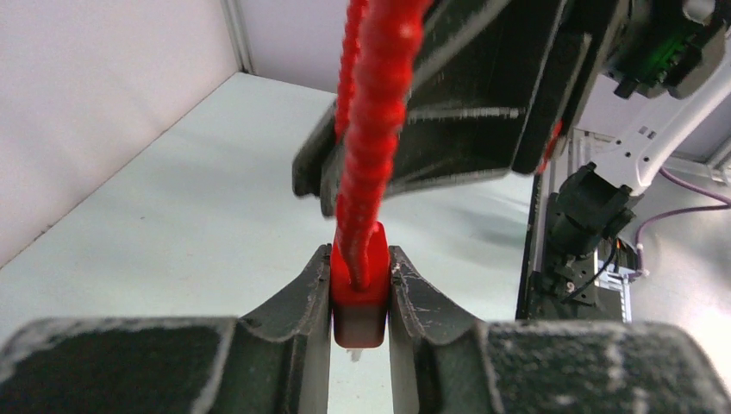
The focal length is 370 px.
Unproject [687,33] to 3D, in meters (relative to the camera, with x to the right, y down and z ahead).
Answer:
(0.171, -0.094, 0.197)

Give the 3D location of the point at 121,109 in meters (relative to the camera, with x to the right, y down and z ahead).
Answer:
(-0.443, -0.176, 0.658)

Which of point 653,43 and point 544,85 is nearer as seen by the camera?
point 544,85

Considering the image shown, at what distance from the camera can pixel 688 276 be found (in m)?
0.537

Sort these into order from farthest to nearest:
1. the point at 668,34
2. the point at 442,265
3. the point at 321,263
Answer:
1. the point at 442,265
2. the point at 668,34
3. the point at 321,263

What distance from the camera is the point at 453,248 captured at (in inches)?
22.27

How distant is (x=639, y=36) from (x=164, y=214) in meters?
0.636

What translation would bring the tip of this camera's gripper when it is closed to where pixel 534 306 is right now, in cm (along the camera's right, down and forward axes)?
(22.7, 11.5, 35.0)

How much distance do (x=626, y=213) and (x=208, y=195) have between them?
0.614 m

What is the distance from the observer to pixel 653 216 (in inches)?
23.83

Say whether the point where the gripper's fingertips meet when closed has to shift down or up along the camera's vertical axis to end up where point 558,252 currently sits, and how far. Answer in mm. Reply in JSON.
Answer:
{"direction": "down", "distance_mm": 47}

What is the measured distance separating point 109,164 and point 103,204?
0.092m

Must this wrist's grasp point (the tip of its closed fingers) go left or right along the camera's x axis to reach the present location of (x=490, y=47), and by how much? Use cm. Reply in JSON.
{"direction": "right", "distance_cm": 4.3}

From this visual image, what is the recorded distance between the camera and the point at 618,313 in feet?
1.619

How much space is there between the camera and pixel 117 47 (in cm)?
62.3

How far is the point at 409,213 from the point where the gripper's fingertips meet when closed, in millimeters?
467

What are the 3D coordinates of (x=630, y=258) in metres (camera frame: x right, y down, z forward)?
(0.392, 0.076, 0.549)

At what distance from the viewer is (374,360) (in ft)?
1.453

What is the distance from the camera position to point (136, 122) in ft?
2.277

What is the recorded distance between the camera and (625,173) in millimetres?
432

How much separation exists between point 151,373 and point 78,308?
1.984ft

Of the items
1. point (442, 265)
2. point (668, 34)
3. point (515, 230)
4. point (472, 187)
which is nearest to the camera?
point (668, 34)

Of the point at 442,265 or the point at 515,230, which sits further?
the point at 515,230

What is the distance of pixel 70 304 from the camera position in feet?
1.629

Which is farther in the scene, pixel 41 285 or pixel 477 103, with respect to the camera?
pixel 41 285

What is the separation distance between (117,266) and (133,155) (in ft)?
0.855

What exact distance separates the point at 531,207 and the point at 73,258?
0.722 meters
